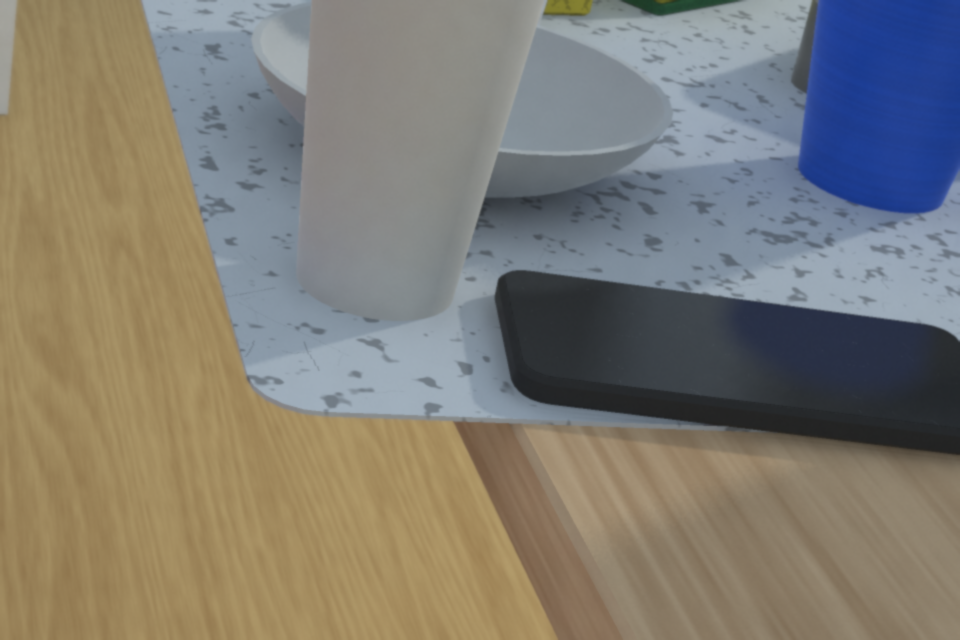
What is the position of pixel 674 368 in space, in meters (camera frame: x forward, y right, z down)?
(0.518, 0.054, 0.013)

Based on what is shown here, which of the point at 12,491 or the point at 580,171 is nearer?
the point at 580,171

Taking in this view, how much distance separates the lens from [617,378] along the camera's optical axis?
1.661ft

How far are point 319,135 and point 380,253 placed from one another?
1.43 inches

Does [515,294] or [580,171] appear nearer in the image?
[515,294]

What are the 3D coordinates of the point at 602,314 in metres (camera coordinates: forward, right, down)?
(0.541, 0.035, -0.002)

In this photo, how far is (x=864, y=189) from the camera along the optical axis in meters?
0.682

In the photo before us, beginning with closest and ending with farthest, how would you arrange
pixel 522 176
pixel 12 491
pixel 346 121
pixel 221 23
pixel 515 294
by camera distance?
pixel 346 121, pixel 515 294, pixel 522 176, pixel 221 23, pixel 12 491

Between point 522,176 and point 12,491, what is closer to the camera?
point 522,176

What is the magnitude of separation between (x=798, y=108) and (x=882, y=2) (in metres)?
0.130

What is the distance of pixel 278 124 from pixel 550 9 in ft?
0.699

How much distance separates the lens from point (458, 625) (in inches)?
70.36

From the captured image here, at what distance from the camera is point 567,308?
540 mm

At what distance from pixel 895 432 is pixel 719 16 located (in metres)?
0.403

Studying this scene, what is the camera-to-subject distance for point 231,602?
1.753 meters

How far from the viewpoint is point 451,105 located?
497mm

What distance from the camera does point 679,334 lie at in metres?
0.538

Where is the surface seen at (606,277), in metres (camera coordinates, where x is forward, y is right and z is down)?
(0.585, 0.039, -0.013)

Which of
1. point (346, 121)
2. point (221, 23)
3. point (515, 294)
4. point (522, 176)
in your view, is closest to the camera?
point (346, 121)

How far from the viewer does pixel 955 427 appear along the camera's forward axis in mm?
518

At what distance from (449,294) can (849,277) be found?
15.5cm

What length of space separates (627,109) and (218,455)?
1.372 meters

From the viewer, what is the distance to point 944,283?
633mm
